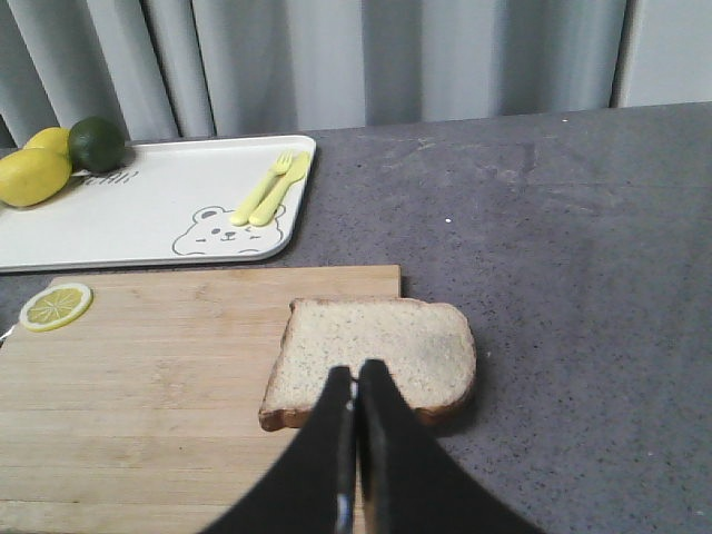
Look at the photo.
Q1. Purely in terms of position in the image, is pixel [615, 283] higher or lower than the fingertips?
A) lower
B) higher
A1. B) higher

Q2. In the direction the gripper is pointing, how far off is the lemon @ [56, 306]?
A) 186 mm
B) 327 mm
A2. B) 327 mm

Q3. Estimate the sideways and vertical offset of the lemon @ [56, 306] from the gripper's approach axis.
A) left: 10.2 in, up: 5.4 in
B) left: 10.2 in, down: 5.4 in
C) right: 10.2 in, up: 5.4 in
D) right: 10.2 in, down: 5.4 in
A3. B) left: 10.2 in, down: 5.4 in

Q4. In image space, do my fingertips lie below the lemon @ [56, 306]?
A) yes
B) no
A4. A) yes

